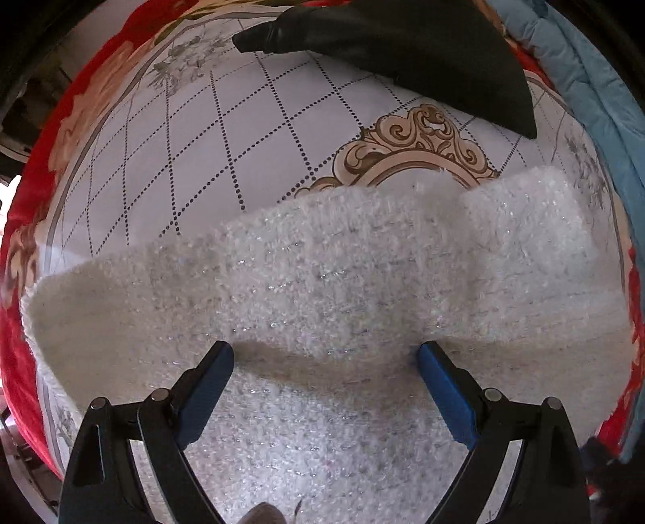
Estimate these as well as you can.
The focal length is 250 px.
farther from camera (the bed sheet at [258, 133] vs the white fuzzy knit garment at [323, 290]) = the bed sheet
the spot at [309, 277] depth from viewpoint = 13.0 centimetres
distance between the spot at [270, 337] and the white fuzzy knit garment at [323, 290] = 3.9 centimetres
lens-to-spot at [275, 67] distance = 19.0 centimetres
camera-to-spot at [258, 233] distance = 13.4 centimetres
